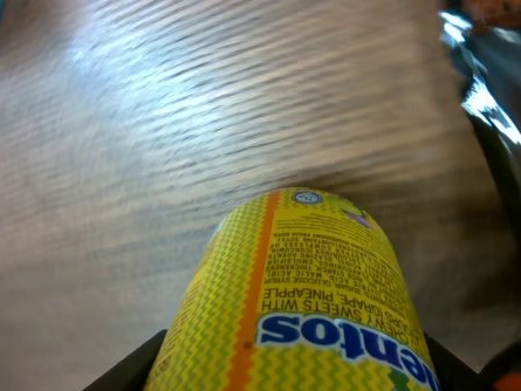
The can at column 293, row 344: how far above or below the gripper axis, as the wrist camera sees it, in cm? Round it.
Up 3 cm.
